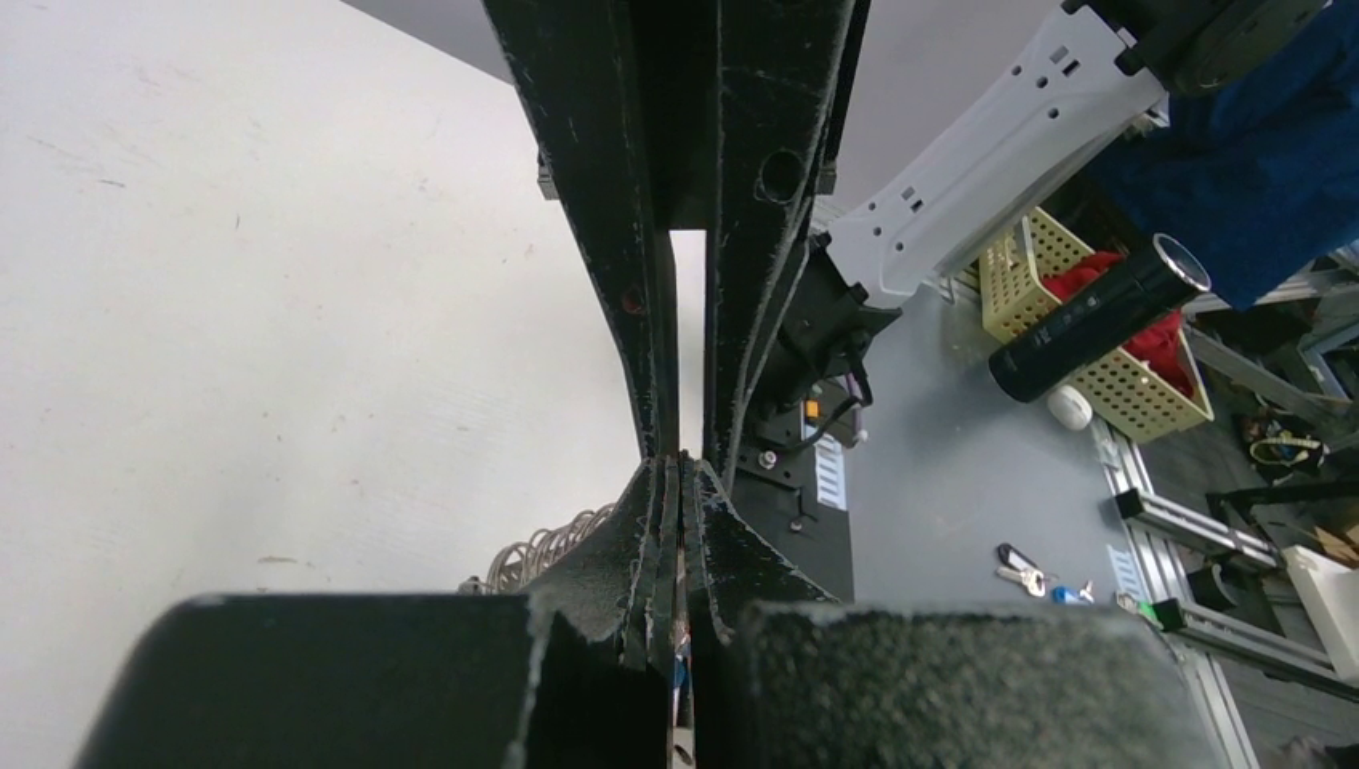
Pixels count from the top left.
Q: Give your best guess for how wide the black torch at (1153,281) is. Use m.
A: 0.066
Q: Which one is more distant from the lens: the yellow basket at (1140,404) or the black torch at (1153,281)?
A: yellow basket
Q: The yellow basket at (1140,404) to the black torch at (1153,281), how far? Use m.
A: 0.237
